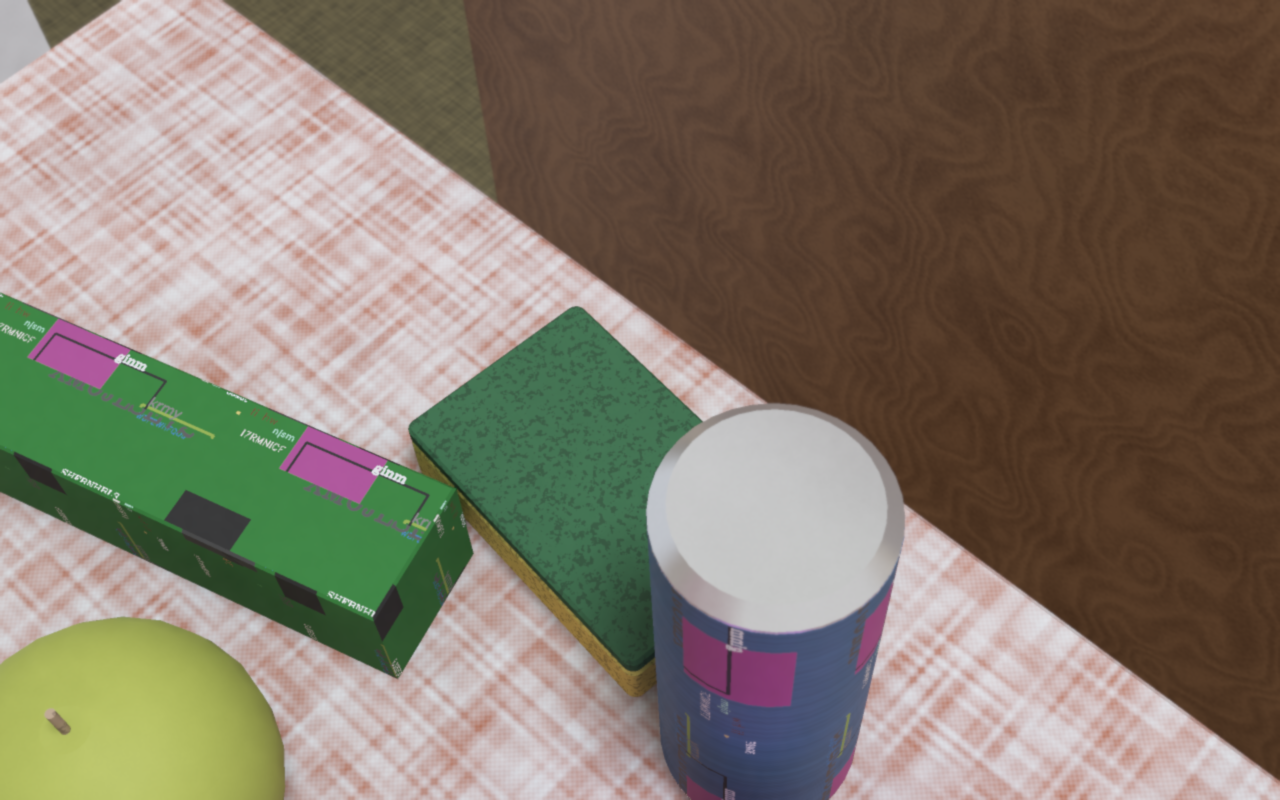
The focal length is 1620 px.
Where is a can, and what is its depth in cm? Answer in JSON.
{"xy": [769, 599], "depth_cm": 31.8}
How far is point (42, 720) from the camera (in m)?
0.372
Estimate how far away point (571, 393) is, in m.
0.473
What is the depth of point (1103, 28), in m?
0.495
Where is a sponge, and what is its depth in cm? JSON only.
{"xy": [565, 478], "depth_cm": 45.8}
